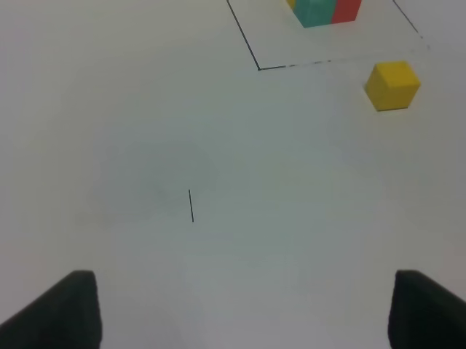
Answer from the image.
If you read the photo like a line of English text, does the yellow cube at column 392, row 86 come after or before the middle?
after

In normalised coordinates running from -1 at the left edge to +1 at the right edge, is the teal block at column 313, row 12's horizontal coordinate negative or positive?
positive

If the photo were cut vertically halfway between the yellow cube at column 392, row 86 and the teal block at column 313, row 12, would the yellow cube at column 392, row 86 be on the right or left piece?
right

